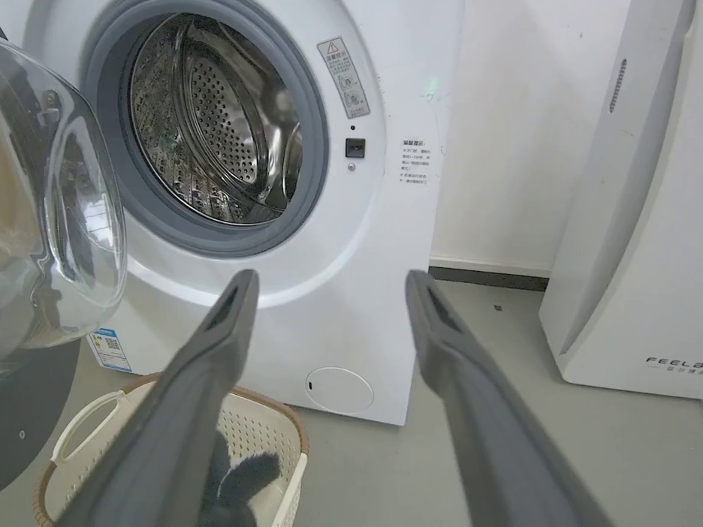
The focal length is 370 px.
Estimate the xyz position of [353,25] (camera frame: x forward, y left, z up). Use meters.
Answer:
(0.351, -0.002, 0.229)

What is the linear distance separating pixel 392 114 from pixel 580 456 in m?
0.614

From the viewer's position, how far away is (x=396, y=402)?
597 millimetres

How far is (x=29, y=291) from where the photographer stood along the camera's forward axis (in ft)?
0.770

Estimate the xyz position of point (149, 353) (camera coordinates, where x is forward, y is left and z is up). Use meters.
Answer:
(0.651, 0.367, -0.164)

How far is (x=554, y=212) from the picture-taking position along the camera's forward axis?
896 millimetres

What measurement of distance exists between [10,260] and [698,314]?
85.4cm

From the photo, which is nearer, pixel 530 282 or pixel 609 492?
pixel 609 492

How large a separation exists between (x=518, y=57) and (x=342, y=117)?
1.838 ft

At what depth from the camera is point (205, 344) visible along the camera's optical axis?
0.270 feet

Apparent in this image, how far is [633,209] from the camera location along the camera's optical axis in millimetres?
572

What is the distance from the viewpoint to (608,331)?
65.0 cm

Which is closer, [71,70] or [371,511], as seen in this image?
[71,70]

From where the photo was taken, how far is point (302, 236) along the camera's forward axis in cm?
49.3

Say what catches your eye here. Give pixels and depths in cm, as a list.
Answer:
- white FEELBIRD appliance [673, 218]: 52.8 cm
- plain white wall [506, 143]: 84.3 cm

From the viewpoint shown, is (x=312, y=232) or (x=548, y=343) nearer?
(x=312, y=232)

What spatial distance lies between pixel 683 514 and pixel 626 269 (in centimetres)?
35.8

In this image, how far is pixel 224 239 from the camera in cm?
52.1
